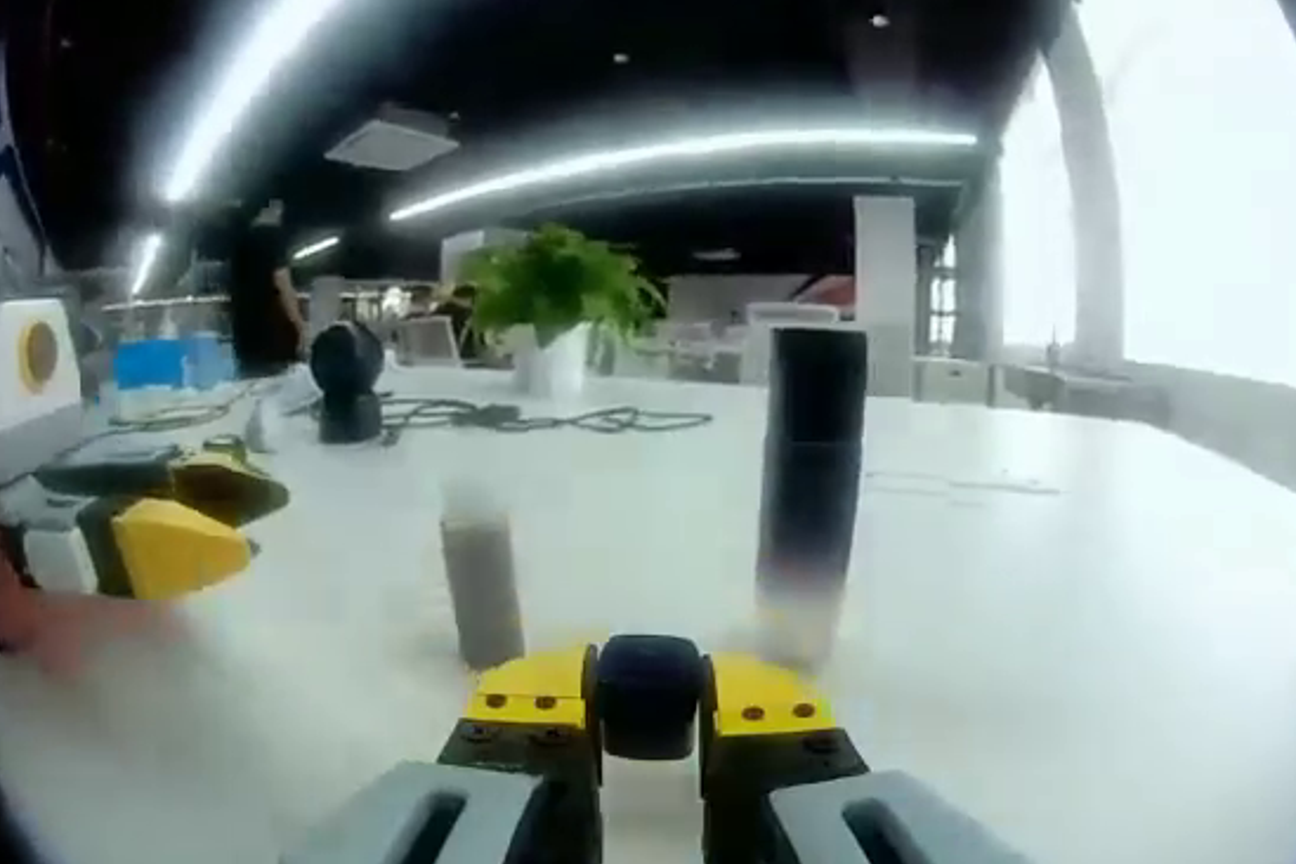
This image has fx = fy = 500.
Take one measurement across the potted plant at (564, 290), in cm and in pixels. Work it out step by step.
Physical size: about 24.3 cm
Endpoints: (508, 336), (615, 251)
Apparent size = sqrt((615 - 508)^2 + (336 - 251)^2) = 137 px
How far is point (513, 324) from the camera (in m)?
0.816
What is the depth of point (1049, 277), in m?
2.256
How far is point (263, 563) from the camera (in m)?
0.199
